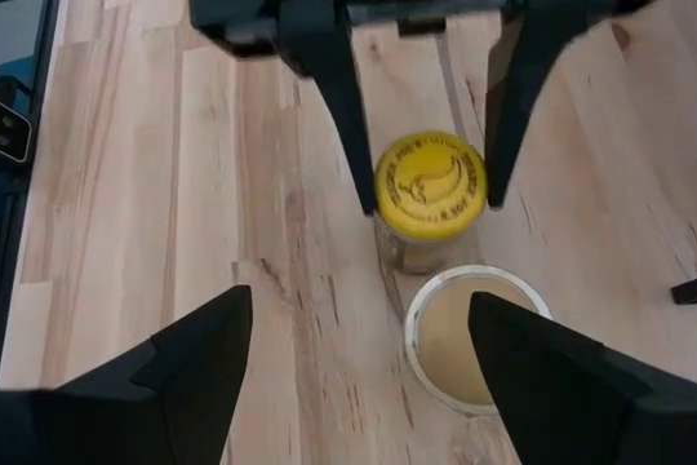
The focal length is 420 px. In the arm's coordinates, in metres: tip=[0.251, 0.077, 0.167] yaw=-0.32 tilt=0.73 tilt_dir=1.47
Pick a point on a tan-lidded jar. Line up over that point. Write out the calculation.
Tan-lidded jar: at (445, 339)
Where the gripper would land: (392, 355)
Gap right in the picture ≈ 0.026 m
Gap up in the picture ≈ -0.001 m
Picture right, in the arm's axes = (cos(yaw), sin(yaw)) = (cos(-0.32), sin(-0.32)) = (0.949, -0.315)
Picture up, in the arm's axes = (-sin(yaw), cos(yaw)) = (0.315, 0.949)
Move = gap right * picture right + gap up * picture up = 0.026 * (0.949, -0.315) + (-0.001) * (0.315, 0.949) = (0.024, -0.009) m
New position = tip + move = (0.251, 0.077) + (0.024, -0.009) = (0.275, 0.068) m
Distance to move = sqrt(0.024^2 + (-0.009)^2) = 0.026 m
Lined up already (within 0.02 m)? 0.026 >= 0.02, so no
